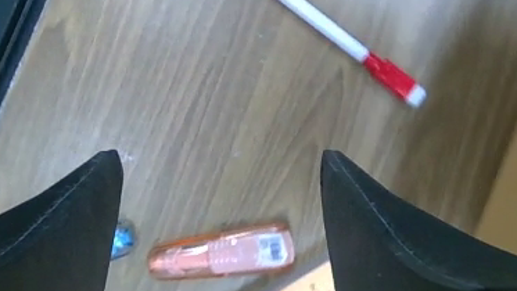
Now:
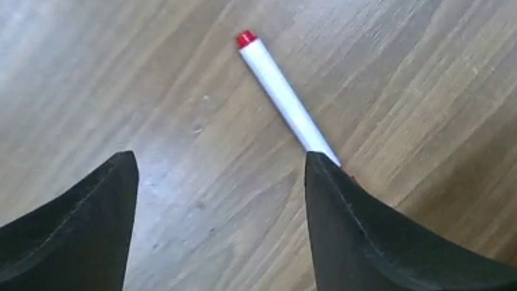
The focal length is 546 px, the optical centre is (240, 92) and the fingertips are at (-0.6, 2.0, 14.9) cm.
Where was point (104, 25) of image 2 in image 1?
[179, 9]
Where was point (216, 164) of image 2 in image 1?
[282, 82]
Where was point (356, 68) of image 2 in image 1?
out of view
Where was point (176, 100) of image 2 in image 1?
[241, 44]
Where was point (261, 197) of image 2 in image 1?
[322, 96]
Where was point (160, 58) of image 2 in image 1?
[221, 19]
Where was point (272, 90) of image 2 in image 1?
[305, 14]
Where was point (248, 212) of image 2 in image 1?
[317, 111]
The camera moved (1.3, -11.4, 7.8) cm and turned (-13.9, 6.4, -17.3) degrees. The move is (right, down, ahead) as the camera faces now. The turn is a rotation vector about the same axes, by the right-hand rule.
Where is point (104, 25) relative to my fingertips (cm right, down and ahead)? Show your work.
In image 1: (179, 9)
Lens distortion: small
Without the rotation = (179, 9) rotated by (13.9, -6.4, 17.3) degrees = (161, -161)
Shift in y = -161 - 25 = -186 px
Pixels from centre = -161 - 92 = -253 px
Depth = (focal length × move down - pixels from centre × move ahead) / shift = (546 × (-11.4) - (-253) × 7.8) / (-186) = (-6224.4 - (-1973.4)) / (-186) = -4251 / (-186) = 22.9 cm
Right of the camera = (x - centre x) × depth / focal length = (104 - 240) × 22.9 / 546 = -5.7 cm
Down from the camera = (y - centre y) × depth / focal length = (25 - 92) × 22.9 / 546 = -2.8 cm
Offset = (right, down, depth) - fingertips = (-5.7, -2.8, 22.9) - (-0.6, 2.0, 14.9) = (-5.1, -4.8, 8.0) cm
Between the fingers? no
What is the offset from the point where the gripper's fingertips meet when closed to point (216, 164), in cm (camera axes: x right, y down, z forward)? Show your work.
In image 1: (282, 82)
Lens distortion: small
Without the rotation = (282, 82) rotated by (13.9, -6.4, 17.3) degrees = (243, -47)
Shift in y = -47 - 164 = -211 px
Pixels from centre = -47 - 92 = -139 px
Depth = (focal length × move down - pixels from centre × move ahead) / shift = (546 × (-11.4) - (-139) × 7.8) / (-211) = (-6224.4 - (-1084.2)) / (-211) = -5140.2 / (-211) = 24.4 cm
Right of the camera = (x - centre x) × depth / focal length = (216 - 240) × 24.4 / 546 = -1.1 cm
Down from the camera = (y - centre y) × depth / focal length = (164 - 92) × 24.4 / 546 = 3.2 cm
Offset = (right, down, depth) - fingertips = (-1.1, 3.2, 24.4) - (-0.6, 2.0, 14.9) = (-0.5, 1.2, 9.5) cm
Between the fingers? no
